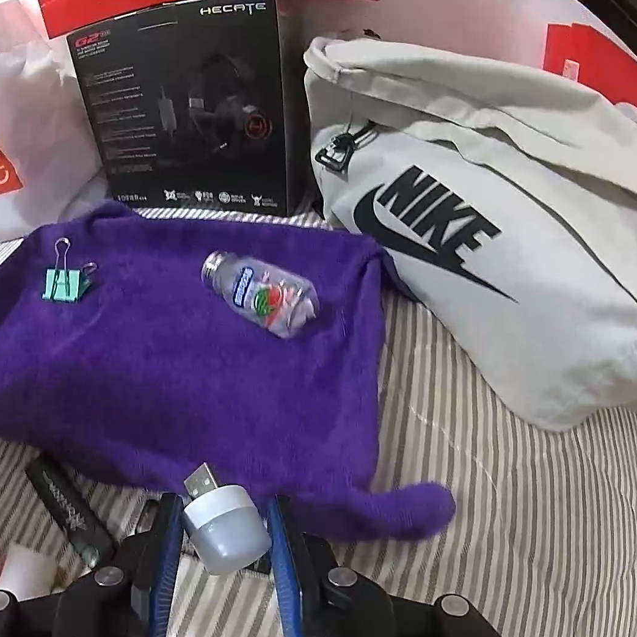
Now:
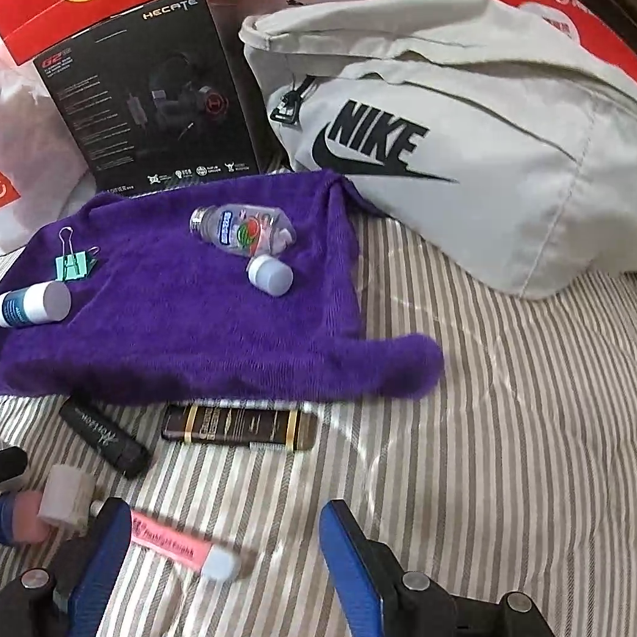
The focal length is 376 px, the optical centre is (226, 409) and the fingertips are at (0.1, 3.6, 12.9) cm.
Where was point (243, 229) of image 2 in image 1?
[263, 296]
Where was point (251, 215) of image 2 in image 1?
[276, 281]
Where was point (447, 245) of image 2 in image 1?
[481, 358]
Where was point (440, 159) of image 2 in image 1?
[504, 269]
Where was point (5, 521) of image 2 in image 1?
out of view
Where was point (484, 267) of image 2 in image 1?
[513, 393]
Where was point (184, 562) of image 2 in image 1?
out of view
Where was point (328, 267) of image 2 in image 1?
[351, 365]
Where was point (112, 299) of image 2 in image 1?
[101, 337]
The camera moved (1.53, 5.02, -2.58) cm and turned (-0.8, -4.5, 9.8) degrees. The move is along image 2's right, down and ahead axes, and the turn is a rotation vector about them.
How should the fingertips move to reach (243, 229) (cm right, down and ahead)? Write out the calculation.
Match in image 1: (263, 296)
Lens distortion: too large to triangulate
Depth by eye: about 24.9 cm
Right of the camera: about 1.2 cm
Down from the camera: about -12.9 cm
From the fingertips = (right, down, depth) - fingertips = (1.2, -12.9, 24.9) - (0.1, 3.6, 12.9) = (1.1, -16.5, 12.0) cm
Between the fingers? no
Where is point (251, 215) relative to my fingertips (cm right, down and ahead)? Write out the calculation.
Match in image 1: (276, 281)
Lens distortion: too large to triangulate
Depth by eye: about 24.2 cm
Right of the camera: about 1.8 cm
Down from the camera: about -13.8 cm
From the fingertips = (right, down, depth) - fingertips = (1.8, -13.8, 24.2) - (0.1, 3.6, 12.9) = (1.7, -17.4, 11.3) cm
Between the fingers? no
